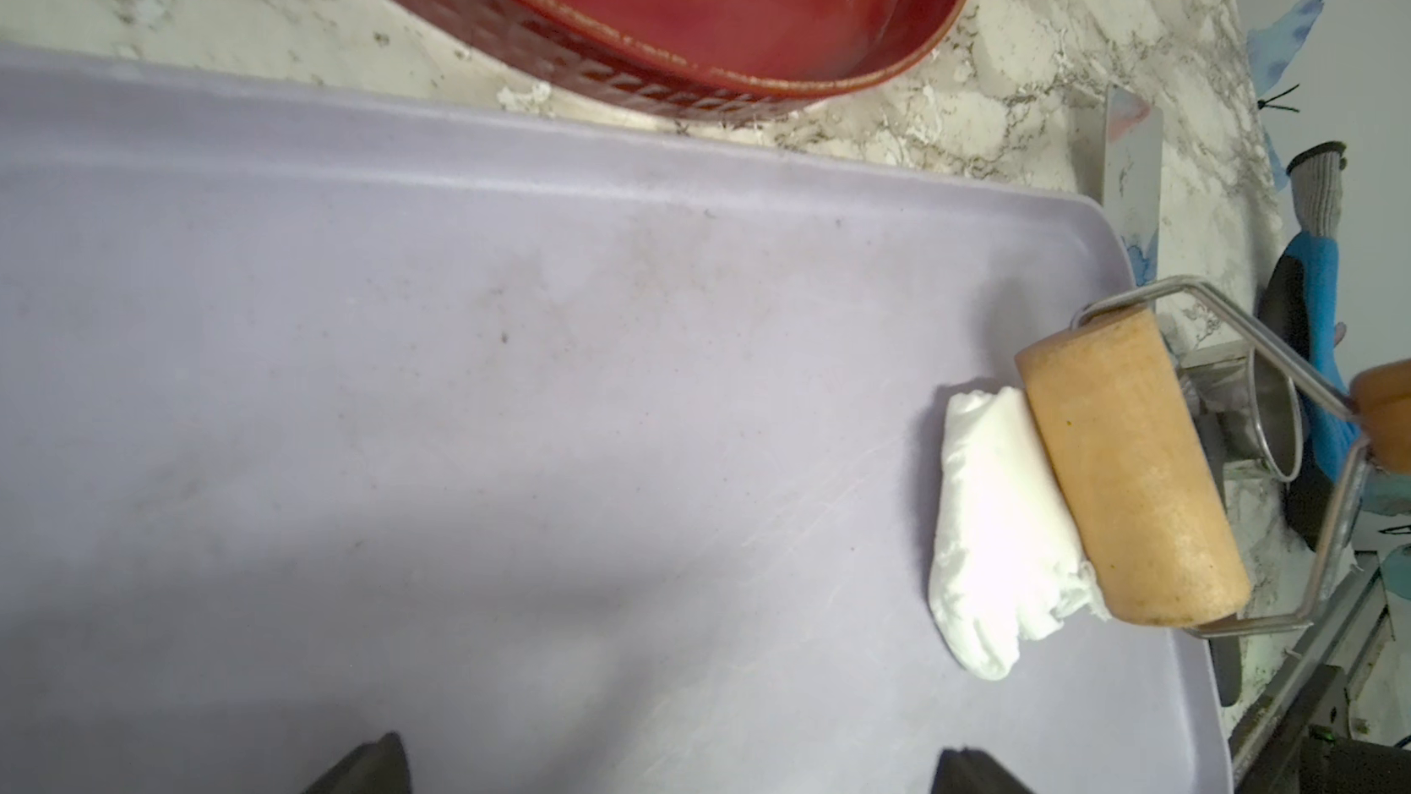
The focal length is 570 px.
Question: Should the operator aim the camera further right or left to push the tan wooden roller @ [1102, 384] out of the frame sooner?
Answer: Left.

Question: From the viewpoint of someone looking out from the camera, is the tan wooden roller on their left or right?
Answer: Right.

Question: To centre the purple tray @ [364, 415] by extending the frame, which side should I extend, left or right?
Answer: Left.

